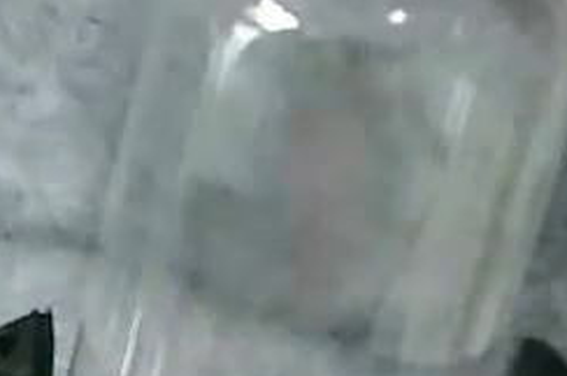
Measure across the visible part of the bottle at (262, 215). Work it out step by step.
Real size ≈ 5.2 cm
Edges: (115, 176), (519, 284)
Size in pixels = sqrt((519 - 115)^2 + (284 - 176)^2) = 418 px
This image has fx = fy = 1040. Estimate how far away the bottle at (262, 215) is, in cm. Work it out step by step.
Depth = focal length * real size / size in pixels = 1040 * 5.2 / 418 = 12.9 cm
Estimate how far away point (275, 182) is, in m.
0.131
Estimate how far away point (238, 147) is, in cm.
13.0
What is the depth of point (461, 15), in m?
0.122
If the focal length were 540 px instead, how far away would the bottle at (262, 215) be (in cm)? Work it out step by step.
Depth = focal length * real size / size in pixels = 540 * 5.2 / 418 = 6.7 cm
